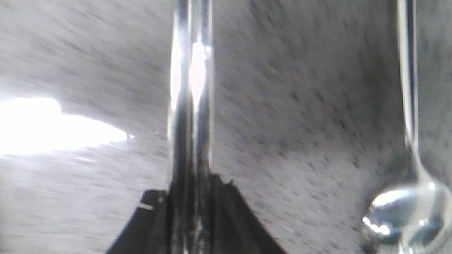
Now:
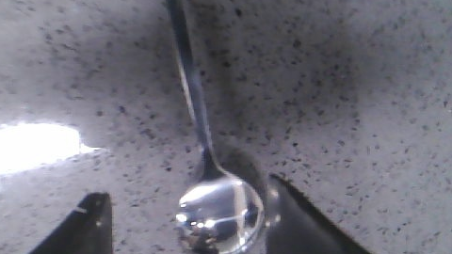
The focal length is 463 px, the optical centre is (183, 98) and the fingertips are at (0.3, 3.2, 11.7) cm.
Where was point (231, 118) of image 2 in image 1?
[432, 117]
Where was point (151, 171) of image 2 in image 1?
[337, 164]
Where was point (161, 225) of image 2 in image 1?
[338, 222]
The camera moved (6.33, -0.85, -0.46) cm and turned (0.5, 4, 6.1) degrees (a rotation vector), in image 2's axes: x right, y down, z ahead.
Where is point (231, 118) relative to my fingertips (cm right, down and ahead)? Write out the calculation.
In image 1: (432, 117)
Lens distortion: small
Corrected for the turn = (432, 117) rotated by (-0.5, -4, -6.1) degrees = (393, 96)
Parallax in x = 393 - 231 = 162 px
Pixels from centre = 393 - 183 = 210 px
Depth = (focal length · move right - pixels from centre · move ahead) / parallax = (463 · 6.33 - 210 · (-0.46)) / 162 = (2930.79 - (-96.6)) / 162 = 3027.39 / 162 = 18.7 cm
Right of the camera = (x - centre x) · depth / focal length = (231 - 183) · 18.7 / 463 = 1.9 cm
Down from the camera = (y - centre y) · depth / focal length = (118 - 98) · 18.7 / 463 = 0.8 cm
Offset = (right, down, depth) - fingertips = (1.9, 0.8, 18.7) - (0.3, 3.2, 11.7) = (1.6, -2.4, 7.0) cm
Would the fingertips close on that exact spot? no
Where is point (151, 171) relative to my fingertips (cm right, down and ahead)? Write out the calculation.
In image 1: (337, 164)
Lens distortion: small
Corrected for the turn = (337, 164) rotated by (-0.5, -4, -6.1) degrees = (308, 152)
Parallax in x = 308 - 151 = 157 px
Pixels from centre = 308 - 183 = 125 px
Depth = (focal length · move right - pixels from centre · move ahead) / parallax = (463 · 6.33 - 125 · (-0.46)) / 157 = (2930.79 - (-57.5)) / 157 = 2988.29 / 157 = 19.0 cm
Right of the camera = (x - centre x) · depth / focal length = (151 - 183) · 19.0 / 463 = -1.3 cm
Down from the camera = (y - centre y) · depth / focal length = (171 - 98) · 19.0 / 463 = 3.0 cm
Offset = (right, down, depth) - fingertips = (-1.3, 3.0, 19.0) - (0.3, 3.2, 11.7) = (-1.6, -0.2, 7.3) cm
Would the fingertips close on that exact spot? no
